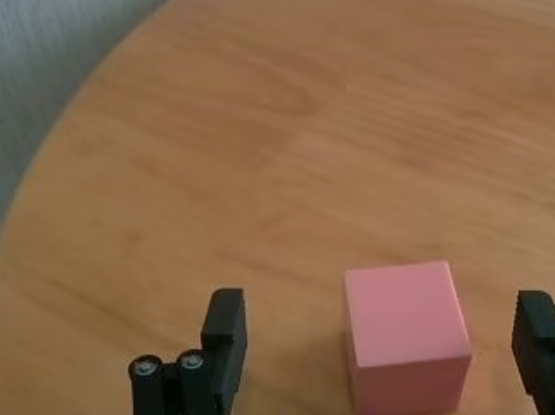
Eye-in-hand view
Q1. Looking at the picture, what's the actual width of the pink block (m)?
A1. 0.031 metres wide.

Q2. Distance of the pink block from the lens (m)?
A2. It's about 0.173 metres away.

